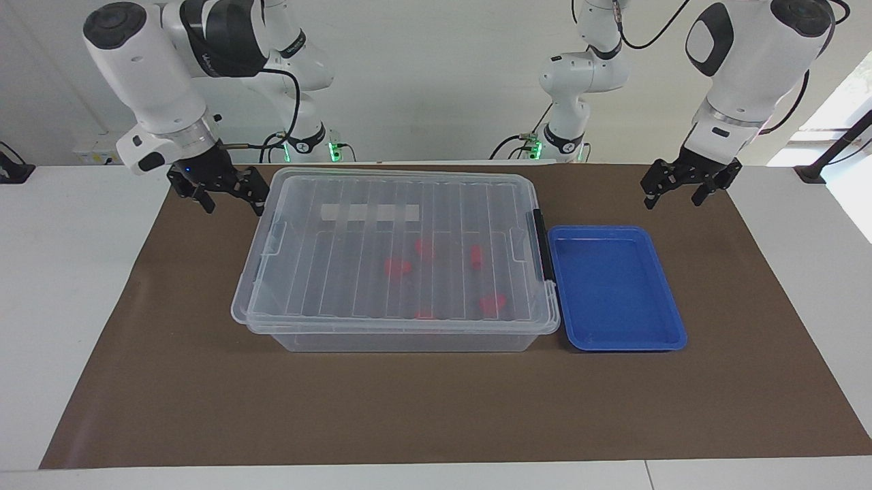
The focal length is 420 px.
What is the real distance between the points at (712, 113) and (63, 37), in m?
2.03
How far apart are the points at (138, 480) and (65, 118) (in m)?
1.73
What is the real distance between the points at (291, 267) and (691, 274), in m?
0.95
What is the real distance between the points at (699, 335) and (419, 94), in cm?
134.8
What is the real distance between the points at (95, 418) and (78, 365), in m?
0.14
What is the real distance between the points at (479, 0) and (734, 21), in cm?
110.1
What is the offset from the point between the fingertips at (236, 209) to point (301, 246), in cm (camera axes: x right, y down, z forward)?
8.3, 6.5, 10.4
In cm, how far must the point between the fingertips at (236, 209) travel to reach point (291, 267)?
15.1
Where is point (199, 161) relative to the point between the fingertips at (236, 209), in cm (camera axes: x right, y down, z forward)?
1.9, -5.7, -14.8
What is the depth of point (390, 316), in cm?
76.6
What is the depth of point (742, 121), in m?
0.57
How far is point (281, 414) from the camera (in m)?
0.83
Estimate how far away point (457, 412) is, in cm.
84.1
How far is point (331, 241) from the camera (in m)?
0.86
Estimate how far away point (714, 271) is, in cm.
105.1
